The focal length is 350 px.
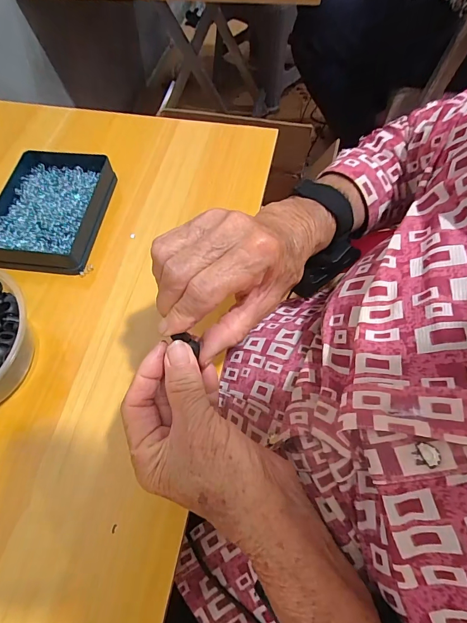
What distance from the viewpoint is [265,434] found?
0.858ft

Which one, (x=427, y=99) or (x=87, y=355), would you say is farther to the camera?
(x=427, y=99)

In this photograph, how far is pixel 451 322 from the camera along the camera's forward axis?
194 millimetres

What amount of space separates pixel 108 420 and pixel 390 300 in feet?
0.782

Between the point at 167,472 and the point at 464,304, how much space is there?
7.49 inches

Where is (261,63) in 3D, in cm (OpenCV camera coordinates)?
(10.9, -102.4, 148.6)

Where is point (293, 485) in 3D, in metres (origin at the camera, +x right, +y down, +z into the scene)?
(0.034, 0.101, 0.200)

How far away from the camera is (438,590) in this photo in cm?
16.6

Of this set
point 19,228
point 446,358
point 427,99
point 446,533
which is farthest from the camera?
point 427,99

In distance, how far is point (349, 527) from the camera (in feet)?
0.715

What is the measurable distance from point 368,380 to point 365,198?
0.189 meters

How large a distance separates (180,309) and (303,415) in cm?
11.1

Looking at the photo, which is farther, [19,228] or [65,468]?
[19,228]

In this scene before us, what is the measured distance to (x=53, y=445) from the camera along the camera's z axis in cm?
28.0

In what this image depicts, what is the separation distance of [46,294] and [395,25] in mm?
894

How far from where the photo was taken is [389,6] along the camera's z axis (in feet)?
2.525

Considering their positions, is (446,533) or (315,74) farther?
(315,74)

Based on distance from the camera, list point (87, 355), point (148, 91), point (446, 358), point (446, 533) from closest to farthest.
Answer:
point (446, 533), point (446, 358), point (87, 355), point (148, 91)

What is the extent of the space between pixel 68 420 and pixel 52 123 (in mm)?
416

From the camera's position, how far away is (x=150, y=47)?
51.96 inches

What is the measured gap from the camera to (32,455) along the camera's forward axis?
0.906 feet

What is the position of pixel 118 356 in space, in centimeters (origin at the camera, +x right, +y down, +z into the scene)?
(-10.9, 4.3, 31.8)

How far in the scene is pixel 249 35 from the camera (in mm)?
1321
